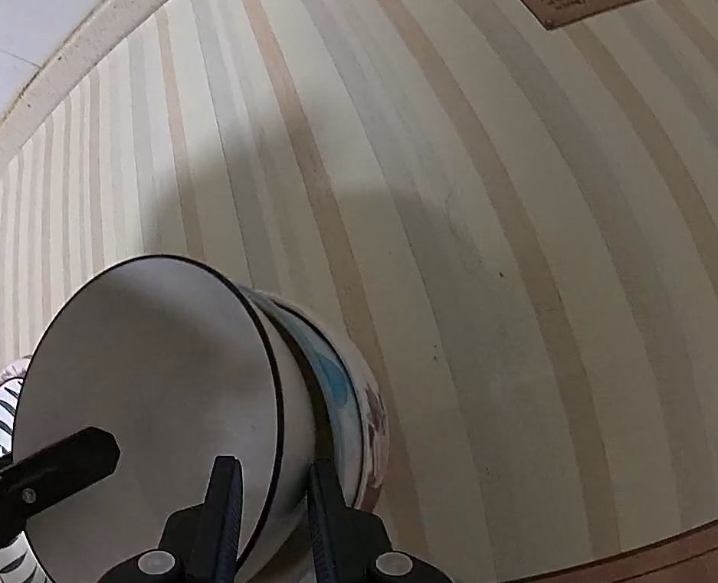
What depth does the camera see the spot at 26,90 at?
370 millimetres.

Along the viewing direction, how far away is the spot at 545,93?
197 millimetres.

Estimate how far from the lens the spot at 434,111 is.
219 millimetres.

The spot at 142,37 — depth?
354 millimetres.

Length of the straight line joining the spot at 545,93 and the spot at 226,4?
251 millimetres.

